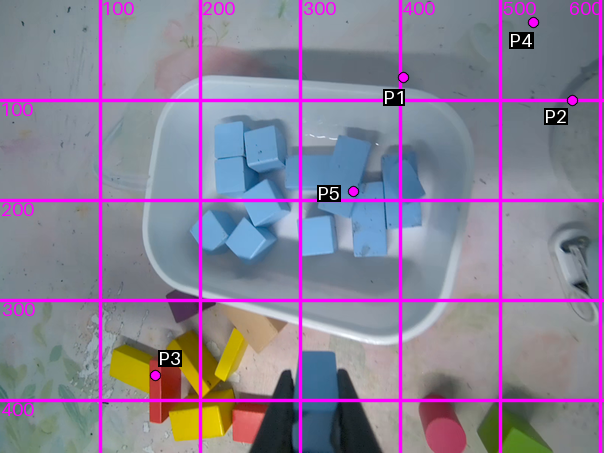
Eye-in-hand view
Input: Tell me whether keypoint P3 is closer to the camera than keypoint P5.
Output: no
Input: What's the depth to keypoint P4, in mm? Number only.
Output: 213
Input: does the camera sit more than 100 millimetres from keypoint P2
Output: yes
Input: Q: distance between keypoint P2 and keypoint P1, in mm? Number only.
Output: 132
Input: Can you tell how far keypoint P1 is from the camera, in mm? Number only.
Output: 237
